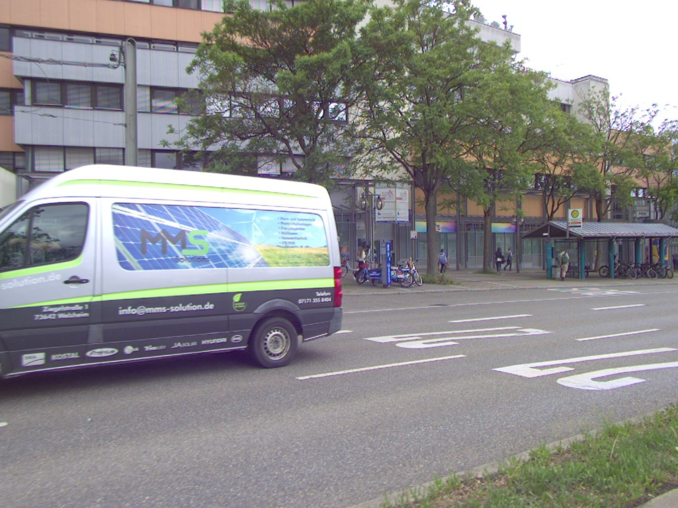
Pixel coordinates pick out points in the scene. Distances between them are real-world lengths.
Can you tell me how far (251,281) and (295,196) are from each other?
4.61 feet

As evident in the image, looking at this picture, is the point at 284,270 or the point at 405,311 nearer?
the point at 284,270

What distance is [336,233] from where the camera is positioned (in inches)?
283

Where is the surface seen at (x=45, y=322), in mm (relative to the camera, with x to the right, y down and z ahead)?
(-3188, 720, 4947)

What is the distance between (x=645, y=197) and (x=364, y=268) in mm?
49091

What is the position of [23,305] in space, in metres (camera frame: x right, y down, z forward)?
(-3.33, 0.52, 4.79)

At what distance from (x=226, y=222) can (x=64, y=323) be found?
87.6 inches

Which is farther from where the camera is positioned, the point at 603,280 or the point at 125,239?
the point at 603,280

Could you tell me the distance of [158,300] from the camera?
5.57 metres

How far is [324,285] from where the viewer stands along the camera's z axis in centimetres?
705

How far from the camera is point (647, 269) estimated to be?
3341cm

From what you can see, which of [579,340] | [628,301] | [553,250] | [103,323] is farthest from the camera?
[553,250]

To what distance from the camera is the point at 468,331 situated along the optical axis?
9665mm

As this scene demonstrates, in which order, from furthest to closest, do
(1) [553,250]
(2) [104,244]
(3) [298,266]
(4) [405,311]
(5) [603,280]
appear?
1. (1) [553,250]
2. (5) [603,280]
3. (4) [405,311]
4. (3) [298,266]
5. (2) [104,244]

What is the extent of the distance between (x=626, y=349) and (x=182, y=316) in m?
6.85

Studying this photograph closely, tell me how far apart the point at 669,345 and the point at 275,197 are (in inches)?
270

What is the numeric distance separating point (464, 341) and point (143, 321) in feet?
17.6

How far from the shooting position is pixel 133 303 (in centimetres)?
540

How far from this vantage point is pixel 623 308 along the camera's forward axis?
14.0 metres

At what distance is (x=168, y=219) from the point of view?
572cm

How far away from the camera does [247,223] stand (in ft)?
20.8

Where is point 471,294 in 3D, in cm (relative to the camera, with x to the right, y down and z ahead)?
(493, 145, 1833)

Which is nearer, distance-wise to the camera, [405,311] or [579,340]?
[579,340]
